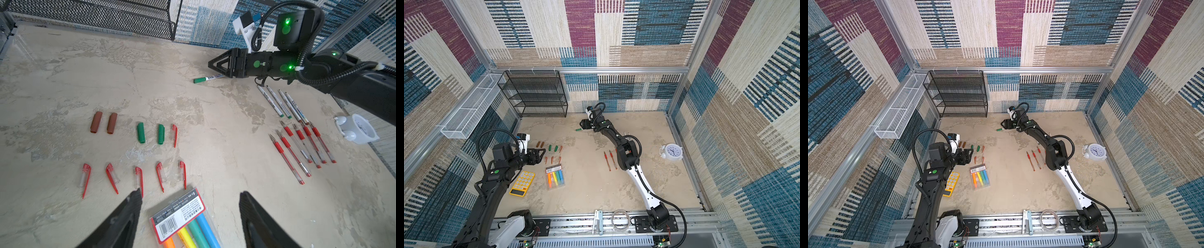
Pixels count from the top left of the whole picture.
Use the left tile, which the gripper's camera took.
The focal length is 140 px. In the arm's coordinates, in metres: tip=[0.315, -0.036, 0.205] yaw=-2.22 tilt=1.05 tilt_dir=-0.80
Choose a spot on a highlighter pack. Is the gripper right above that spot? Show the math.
Highlighter pack: at (179, 217)
Going straight down, the gripper lands at: (162, 209)
Error right in the image: about 0.031 m
Error up in the image: about -0.011 m
Image right, in the arm's axes = (cos(yaw), sin(yaw)) = (cos(-2.22), sin(-2.22)) = (-0.605, -0.797)
Image up, in the arm's axes = (-sin(yaw), cos(yaw)) = (0.797, -0.605)
Move = error right * image right + error up * image up = 0.031 * (-0.605, -0.797) + (-0.011) * (0.797, -0.605) = (-0.028, -0.018) m
Goal = tip + move = (0.315, -0.036) + (-0.028, -0.018) = (0.287, -0.054) m
Distance to move = sqrt((-0.028)^2 + (-0.018)^2) = 0.033 m
Lined up (within 0.02 m)? 0.033 >= 0.02, so no
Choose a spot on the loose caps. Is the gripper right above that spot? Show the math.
Loose caps: at (141, 133)
Going straight down, the gripper lands at: (162, 209)
Error right in the image: about -0.057 m
Error up in the image: about 0.130 m
Image right, in the arm's axes = (cos(yaw), sin(yaw)) = (cos(-2.22), sin(-2.22)) = (-0.605, -0.797)
Image up, in the arm's axes = (-sin(yaw), cos(yaw)) = (0.797, -0.605)
Move = error right * image right + error up * image up = -0.057 * (-0.605, -0.797) + 0.130 * (0.797, -0.605) = (0.138, -0.033) m
Goal = tip + move = (0.315, -0.036) + (0.138, -0.033) = (0.453, -0.069) m
Distance to move = sqrt(0.138^2 + (-0.033)^2) = 0.142 m
Lined up (within 0.02 m)? 0.142 >= 0.02, so no
